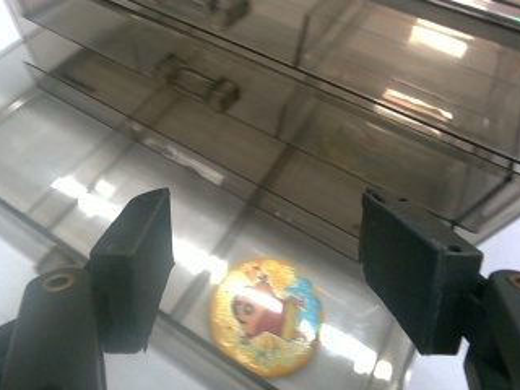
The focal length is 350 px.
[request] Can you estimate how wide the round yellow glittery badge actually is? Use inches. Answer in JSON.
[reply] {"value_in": 1.7}
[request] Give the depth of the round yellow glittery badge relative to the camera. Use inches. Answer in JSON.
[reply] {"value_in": 5.5}
